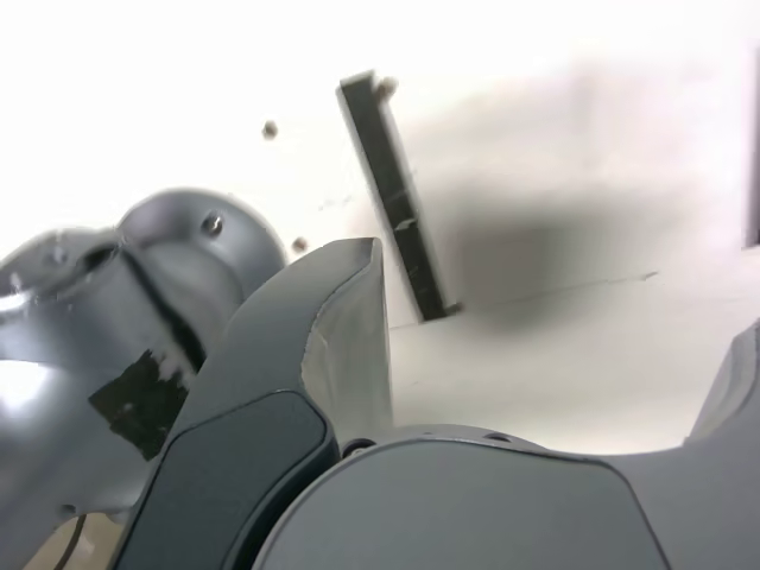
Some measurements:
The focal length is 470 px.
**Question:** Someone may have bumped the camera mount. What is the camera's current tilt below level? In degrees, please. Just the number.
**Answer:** 59

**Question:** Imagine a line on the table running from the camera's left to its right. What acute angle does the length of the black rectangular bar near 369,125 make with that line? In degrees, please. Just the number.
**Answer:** 72

